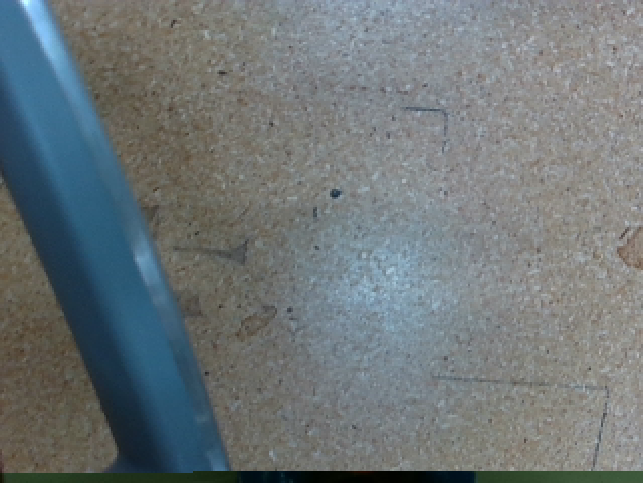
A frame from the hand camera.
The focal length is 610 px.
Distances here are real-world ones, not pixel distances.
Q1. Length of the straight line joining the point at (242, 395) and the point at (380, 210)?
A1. Roughly 9.5 centimeters in a straight line.

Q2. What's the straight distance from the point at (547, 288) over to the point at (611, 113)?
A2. 7.0 centimeters

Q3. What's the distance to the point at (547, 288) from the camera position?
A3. The camera is 24.5 centimeters from the point at (547, 288).

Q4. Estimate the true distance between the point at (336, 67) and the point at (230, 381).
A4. ~13.1 centimeters

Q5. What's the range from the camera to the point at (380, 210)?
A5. About 23.7 centimeters from the camera.

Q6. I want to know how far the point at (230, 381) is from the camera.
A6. 25.1 centimeters, roughly.

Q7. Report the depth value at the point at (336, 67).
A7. 22.4 centimeters from the camera.

